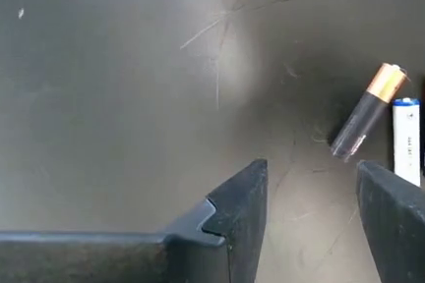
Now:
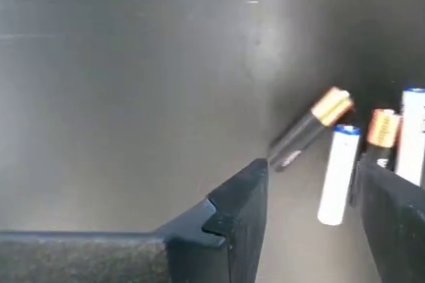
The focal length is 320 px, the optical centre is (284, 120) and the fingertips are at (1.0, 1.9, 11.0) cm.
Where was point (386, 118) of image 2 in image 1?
out of view
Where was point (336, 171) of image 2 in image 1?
[406, 144]
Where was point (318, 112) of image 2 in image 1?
[374, 91]
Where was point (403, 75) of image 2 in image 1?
out of view
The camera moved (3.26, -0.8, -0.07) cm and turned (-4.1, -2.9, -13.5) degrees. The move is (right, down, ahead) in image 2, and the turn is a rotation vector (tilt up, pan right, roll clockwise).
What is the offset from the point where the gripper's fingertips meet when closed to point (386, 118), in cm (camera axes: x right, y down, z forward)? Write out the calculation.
Same point in image 1: out of view, so can't triangulate
Depth by eye: about 12.2 cm
Right of the camera = (x - centre x) * depth / focal length = (386 - 284) * 12.2 / 320 = 3.9 cm
Down from the camera = (y - centre y) * depth / focal length = (118 - 120) * 12.2 / 320 = -0.1 cm
From the fingertips = (right, down, depth) - fingertips = (3.9, -0.1, 12.2) - (1.0, 1.9, 11.0) = (2.9, -2.0, 1.2) cm
Between the fingers? no
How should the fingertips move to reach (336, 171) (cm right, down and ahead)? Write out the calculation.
Same point in image 1: (406, 144)
Lens distortion: small
Corrected for the turn = (406, 144) rotated by (4.1, 2.9, 13.5) degrees = (417, 152)
Shift in x = 417 - 336 = 81 px
Pixels from centre = 417 - 284 = 133 px
Depth = (focal length * move right - pixels from centre * move ahead) / shift = (320 * 3.26 - 133 * (-0.07)) / 81 = (1043.2 - (-9.31)) / 81 = 1052.51 / 81 = 13.0 cm
Right of the camera = (x - centre x) * depth / focal length = (336 - 284) * 13.0 / 320 = 2.1 cm
Down from the camera = (y - centre y) * depth / focal length = (171 - 120) * 13.0 / 320 = 2.1 cm
From the fingertips = (right, down, depth) - fingertips = (2.1, 2.1, 13.0) - (1.0, 1.9, 11.0) = (1.1, 0.2, 2.0) cm
Between the fingers? no
